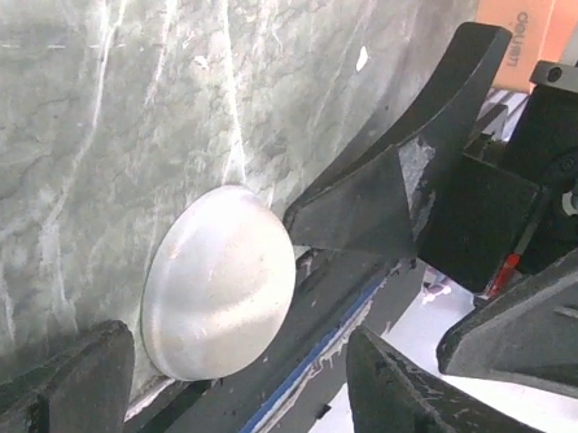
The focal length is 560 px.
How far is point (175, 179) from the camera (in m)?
0.151
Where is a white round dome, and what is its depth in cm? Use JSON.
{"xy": [220, 280], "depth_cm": 15.6}
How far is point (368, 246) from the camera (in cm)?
23.1
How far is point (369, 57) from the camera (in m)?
0.230
